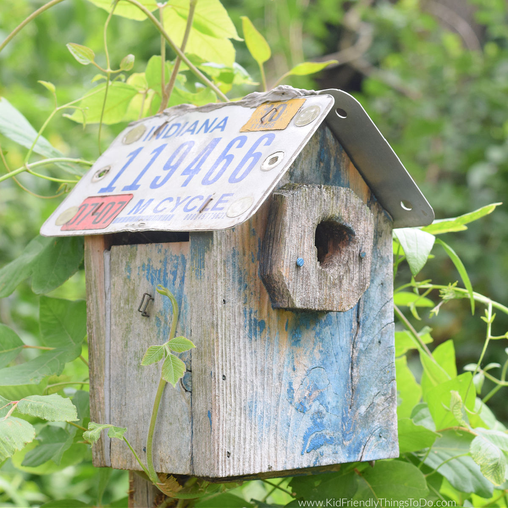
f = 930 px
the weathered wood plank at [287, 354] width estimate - 118 millimetres
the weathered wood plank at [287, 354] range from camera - 562 millimetres
